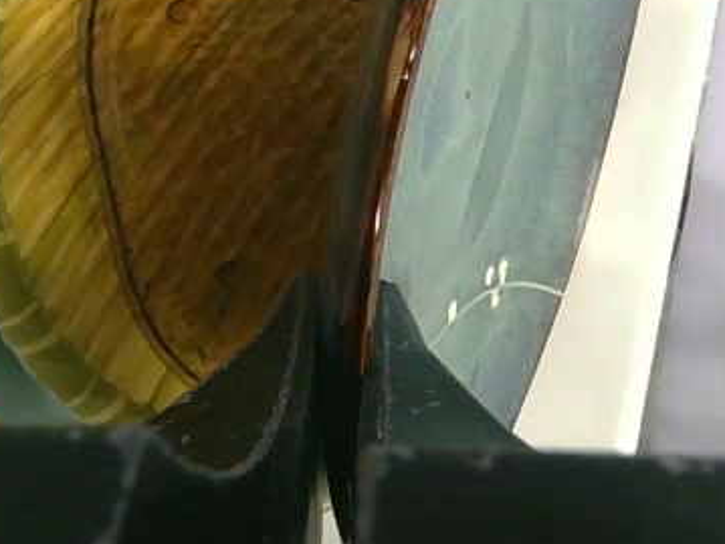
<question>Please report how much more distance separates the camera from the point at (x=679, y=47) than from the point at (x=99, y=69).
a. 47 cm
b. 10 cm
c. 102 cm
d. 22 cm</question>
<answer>b</answer>
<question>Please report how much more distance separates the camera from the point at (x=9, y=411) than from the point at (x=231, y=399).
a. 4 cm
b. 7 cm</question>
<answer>b</answer>
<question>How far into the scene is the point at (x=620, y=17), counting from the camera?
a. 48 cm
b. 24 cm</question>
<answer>b</answer>
